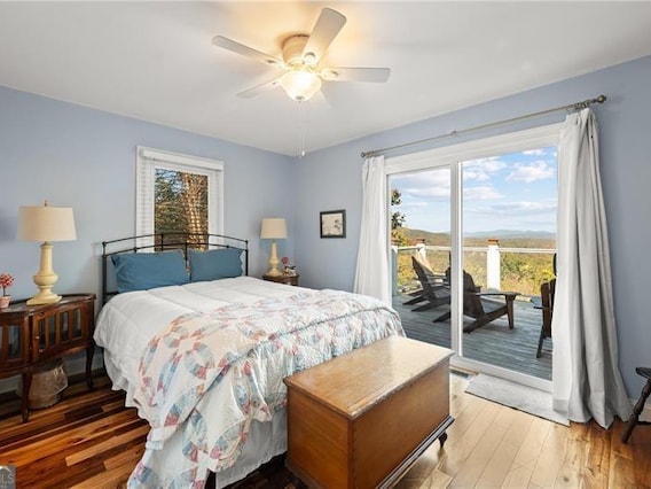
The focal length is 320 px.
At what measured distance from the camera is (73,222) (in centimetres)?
266

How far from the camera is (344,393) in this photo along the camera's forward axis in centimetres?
149

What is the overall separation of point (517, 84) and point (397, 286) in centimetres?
228

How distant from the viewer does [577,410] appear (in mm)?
2353

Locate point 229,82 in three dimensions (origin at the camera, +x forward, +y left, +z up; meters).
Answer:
(2.55, 0.78, 1.32)

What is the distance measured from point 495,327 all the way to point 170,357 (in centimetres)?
312

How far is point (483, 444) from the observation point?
2.07m

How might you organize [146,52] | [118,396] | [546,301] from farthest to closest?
[546,301], [118,396], [146,52]

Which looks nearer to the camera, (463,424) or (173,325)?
(173,325)

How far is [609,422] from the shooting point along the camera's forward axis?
7.51 feet

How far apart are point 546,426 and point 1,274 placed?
168 inches

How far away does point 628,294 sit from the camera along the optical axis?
240cm

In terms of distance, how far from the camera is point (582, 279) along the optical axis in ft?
7.98

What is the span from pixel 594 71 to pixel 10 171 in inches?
185

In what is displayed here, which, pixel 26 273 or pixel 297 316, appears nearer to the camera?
pixel 297 316

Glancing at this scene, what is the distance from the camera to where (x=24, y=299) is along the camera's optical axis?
2.58m

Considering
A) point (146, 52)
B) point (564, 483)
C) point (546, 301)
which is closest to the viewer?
point (564, 483)

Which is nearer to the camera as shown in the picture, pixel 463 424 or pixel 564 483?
pixel 564 483

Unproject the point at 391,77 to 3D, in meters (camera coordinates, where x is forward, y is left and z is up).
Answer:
(2.55, -0.52, 1.32)

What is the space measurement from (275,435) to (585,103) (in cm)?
314

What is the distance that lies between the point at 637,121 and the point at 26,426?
4.76 m

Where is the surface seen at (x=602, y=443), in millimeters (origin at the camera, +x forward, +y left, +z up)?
(2099, -1745, -1259)

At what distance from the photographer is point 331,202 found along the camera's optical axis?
14.3ft
